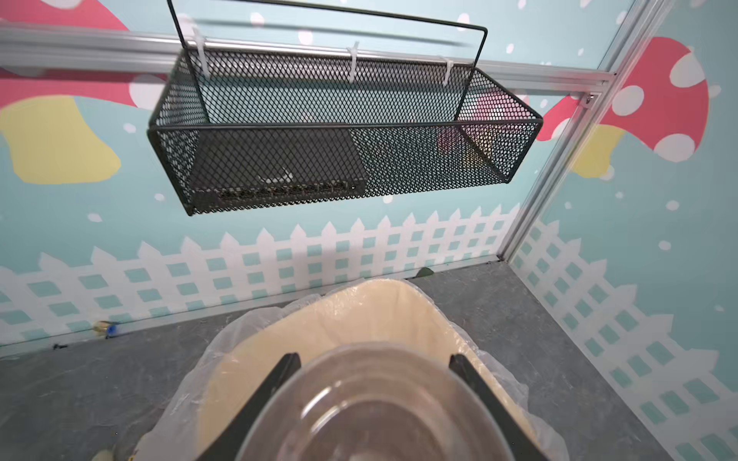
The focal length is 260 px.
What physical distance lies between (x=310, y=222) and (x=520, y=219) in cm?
55.4

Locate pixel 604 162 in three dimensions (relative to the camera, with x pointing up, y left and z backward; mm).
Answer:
(114, -462, -515)

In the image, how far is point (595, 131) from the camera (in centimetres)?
52.3

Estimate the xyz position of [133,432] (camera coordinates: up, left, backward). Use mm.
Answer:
(-276, 338, -363)

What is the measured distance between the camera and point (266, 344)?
0.21 m

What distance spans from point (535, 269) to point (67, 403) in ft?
3.08

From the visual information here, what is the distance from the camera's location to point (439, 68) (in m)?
0.36

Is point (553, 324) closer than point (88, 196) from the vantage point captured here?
No

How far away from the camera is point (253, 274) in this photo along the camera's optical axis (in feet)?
1.73

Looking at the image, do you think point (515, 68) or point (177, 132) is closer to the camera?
point (177, 132)

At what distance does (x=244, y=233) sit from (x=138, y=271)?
0.18 metres

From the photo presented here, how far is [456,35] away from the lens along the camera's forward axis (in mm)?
385

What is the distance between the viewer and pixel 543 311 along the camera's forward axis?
1.989 feet

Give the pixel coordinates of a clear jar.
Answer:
(371, 410)

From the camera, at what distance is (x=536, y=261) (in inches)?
26.82

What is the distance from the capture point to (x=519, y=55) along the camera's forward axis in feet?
1.41

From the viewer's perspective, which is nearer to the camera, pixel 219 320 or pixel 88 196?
pixel 88 196

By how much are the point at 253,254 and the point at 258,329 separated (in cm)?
31.8
